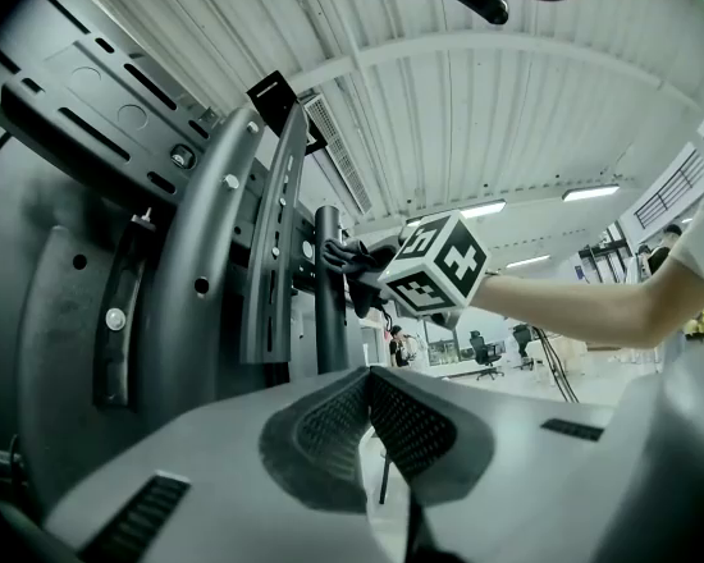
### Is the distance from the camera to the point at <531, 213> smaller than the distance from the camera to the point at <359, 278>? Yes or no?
No.

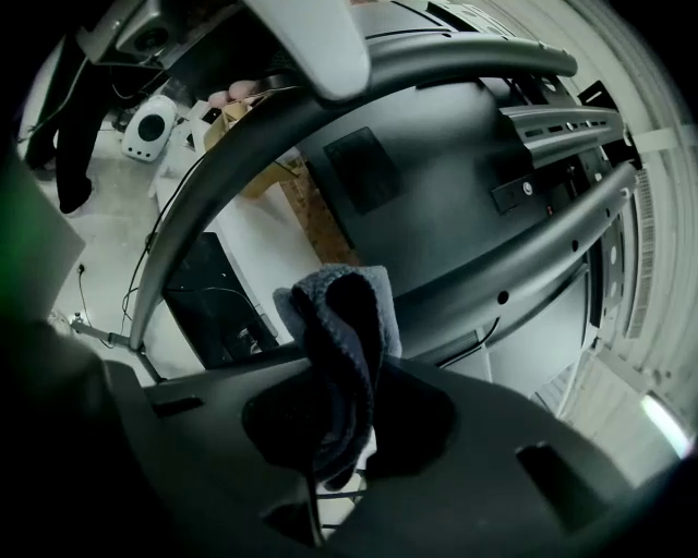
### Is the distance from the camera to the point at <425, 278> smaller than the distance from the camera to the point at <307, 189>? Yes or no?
Yes.

